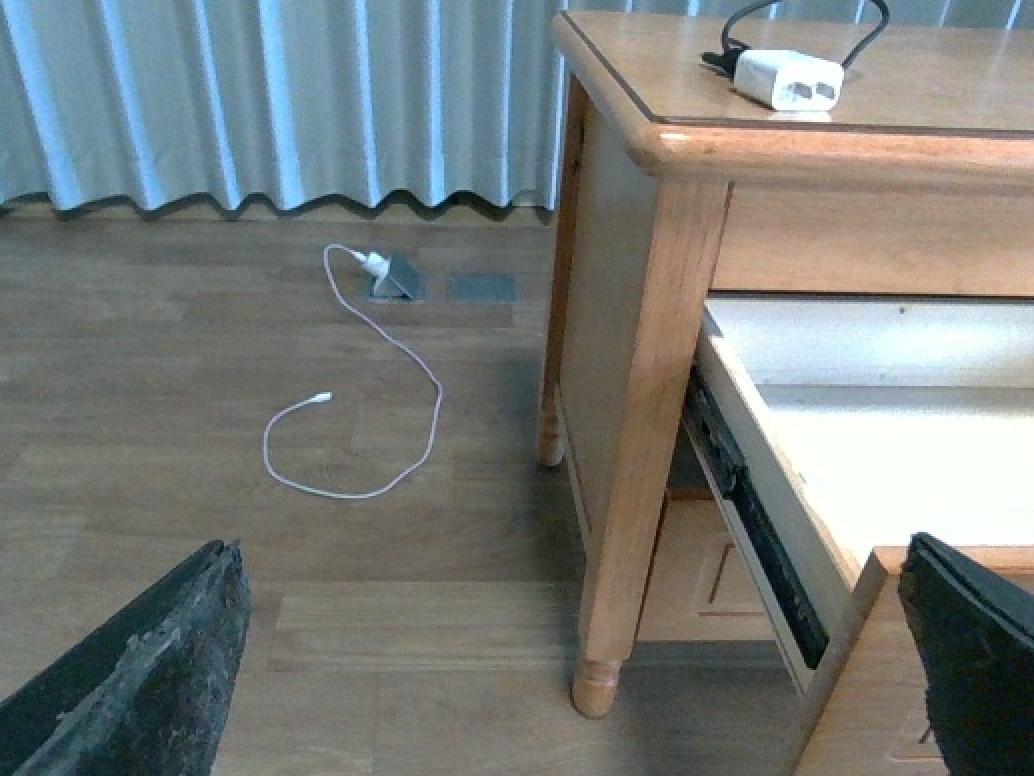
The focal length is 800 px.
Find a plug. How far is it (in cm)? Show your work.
Location: (789, 81)
Opposite edges: (735, 81), (843, 81)
Apparent size = 843 - 735 = 108 px
Real size ≈ 5.6 cm
Distance = focal length · real size / apparent size = 800 · 5.6 / 108 = 41.5 cm
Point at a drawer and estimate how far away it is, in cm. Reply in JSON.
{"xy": [997, 473], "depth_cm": 50.2}
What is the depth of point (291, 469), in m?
1.00
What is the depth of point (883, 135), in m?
0.40
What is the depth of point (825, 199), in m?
0.42
